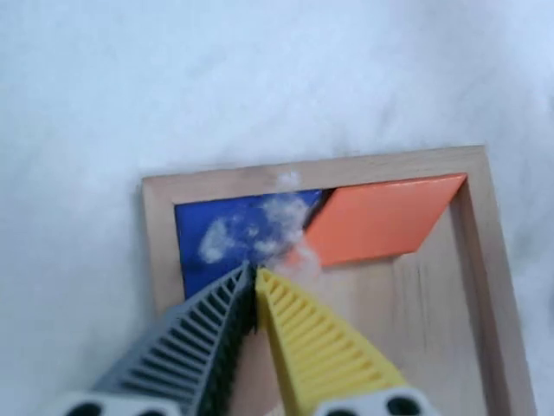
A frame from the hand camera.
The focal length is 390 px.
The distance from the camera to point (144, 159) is 0.120 m.
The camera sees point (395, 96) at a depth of 0.131 m.
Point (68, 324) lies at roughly 0.115 m from the camera.
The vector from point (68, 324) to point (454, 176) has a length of 0.126 m.
